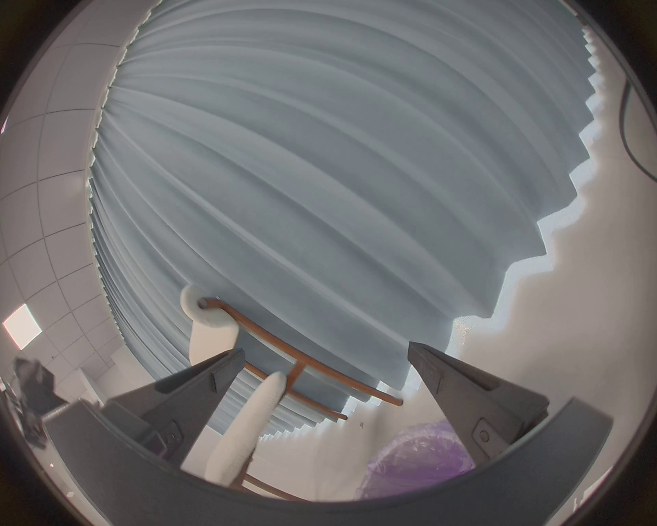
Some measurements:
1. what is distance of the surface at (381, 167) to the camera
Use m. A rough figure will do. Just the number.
0.41
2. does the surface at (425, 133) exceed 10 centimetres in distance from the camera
Yes
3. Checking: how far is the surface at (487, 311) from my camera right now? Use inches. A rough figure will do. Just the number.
16
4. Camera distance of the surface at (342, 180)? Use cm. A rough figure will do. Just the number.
40
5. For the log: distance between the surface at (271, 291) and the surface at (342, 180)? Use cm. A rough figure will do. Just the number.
41
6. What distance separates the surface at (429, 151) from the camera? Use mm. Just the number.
313
